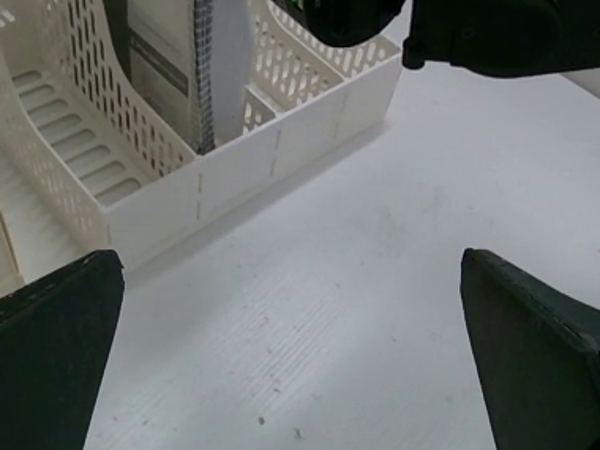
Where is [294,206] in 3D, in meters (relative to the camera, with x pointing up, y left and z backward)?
(0.018, 0.005, -0.554)

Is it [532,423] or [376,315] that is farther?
[376,315]

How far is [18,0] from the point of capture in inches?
21.26

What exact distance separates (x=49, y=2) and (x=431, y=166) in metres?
0.38

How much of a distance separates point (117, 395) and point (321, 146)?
28.1 centimetres

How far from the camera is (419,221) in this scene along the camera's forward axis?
0.57 meters

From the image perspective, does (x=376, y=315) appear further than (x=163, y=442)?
Yes

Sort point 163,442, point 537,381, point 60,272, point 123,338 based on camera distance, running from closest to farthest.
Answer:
point 537,381, point 60,272, point 163,442, point 123,338

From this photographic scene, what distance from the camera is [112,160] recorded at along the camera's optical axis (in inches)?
21.47

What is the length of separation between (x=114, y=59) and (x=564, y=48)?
0.36m

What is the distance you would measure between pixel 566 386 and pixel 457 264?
1.534 feet

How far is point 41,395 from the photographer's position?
4.28 inches

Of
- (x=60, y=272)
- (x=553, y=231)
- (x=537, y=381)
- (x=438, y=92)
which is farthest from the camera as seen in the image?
(x=438, y=92)

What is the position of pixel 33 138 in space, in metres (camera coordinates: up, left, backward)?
(0.064, 0.195, -0.451)

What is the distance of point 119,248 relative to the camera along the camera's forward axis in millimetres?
453

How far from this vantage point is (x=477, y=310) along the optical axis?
135mm

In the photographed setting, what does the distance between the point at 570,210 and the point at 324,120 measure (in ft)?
0.87

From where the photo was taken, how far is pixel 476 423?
18.15 inches

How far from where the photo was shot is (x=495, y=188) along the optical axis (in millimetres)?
607

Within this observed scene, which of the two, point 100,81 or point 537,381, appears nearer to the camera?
point 537,381

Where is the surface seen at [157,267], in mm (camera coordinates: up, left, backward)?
(-33, 113, -494)

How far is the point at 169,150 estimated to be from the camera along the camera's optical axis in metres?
0.48

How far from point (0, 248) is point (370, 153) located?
359 millimetres
